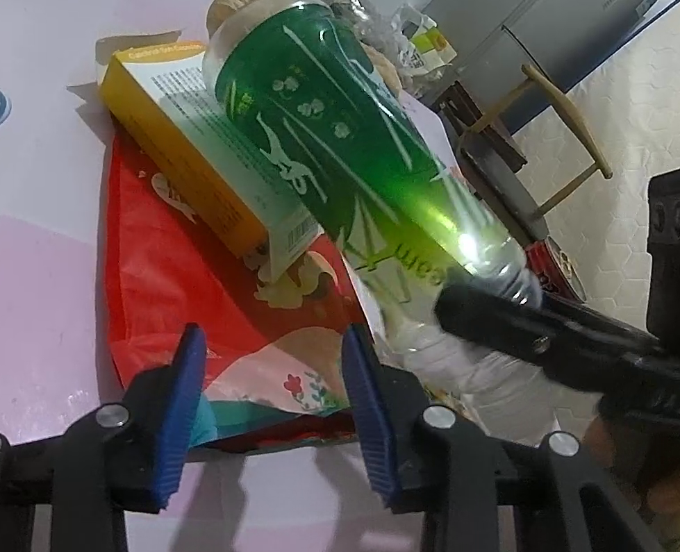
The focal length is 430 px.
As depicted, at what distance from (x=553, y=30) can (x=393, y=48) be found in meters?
0.788

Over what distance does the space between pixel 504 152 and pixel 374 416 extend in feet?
4.959

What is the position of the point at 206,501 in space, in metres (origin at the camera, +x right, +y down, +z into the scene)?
(-0.041, 0.078, 0.125)

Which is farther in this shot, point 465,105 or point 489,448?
point 465,105

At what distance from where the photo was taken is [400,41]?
1458 millimetres

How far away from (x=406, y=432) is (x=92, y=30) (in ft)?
0.938

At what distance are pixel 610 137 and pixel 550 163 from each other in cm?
30.2

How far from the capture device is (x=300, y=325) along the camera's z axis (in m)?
0.197

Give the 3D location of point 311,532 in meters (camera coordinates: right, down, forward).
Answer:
(-0.007, 0.101, 0.145)

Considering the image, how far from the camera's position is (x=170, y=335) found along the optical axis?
138 millimetres

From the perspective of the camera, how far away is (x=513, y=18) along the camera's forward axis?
1.451m

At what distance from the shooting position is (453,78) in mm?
1503

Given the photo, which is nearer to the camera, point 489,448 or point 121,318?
point 489,448

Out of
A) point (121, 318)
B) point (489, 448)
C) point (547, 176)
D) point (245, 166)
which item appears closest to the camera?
point (489, 448)

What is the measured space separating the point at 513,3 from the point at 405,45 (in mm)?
570

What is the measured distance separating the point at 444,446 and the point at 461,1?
7.098ft

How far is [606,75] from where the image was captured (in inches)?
58.33

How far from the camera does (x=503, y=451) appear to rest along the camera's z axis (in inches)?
3.05

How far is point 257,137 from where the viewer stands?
0.161 m

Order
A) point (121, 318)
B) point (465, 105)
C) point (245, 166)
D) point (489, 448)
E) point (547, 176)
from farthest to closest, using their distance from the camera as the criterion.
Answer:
point (547, 176)
point (465, 105)
point (245, 166)
point (121, 318)
point (489, 448)

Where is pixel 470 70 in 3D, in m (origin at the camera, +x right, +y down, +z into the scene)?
(0.591, -0.852, 1.618)

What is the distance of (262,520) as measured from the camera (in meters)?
0.135

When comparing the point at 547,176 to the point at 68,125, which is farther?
the point at 547,176
